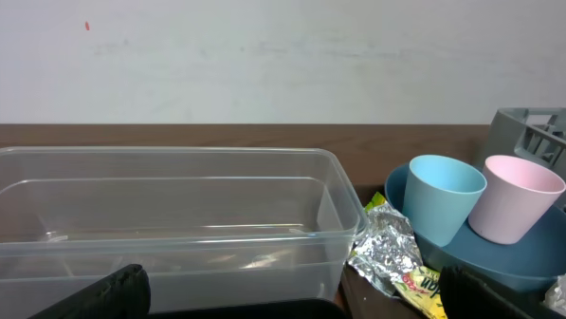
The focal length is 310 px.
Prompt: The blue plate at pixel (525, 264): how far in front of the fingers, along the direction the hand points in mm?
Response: 179

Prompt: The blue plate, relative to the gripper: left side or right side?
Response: right

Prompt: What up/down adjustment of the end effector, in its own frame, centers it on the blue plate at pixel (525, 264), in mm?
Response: down by 160

